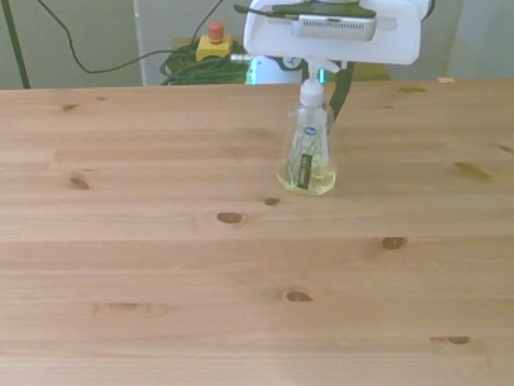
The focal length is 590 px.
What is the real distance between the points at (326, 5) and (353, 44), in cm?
5.8
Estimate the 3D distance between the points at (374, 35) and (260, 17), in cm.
12.8
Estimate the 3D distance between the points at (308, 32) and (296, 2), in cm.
4.1
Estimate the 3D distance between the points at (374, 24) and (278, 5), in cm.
10.8
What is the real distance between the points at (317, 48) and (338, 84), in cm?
5.3
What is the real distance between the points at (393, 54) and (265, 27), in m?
0.146
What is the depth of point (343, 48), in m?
0.667
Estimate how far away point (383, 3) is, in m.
0.638
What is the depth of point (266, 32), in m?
0.676
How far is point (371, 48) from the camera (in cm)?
66.1
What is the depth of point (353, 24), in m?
0.656
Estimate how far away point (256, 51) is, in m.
0.689
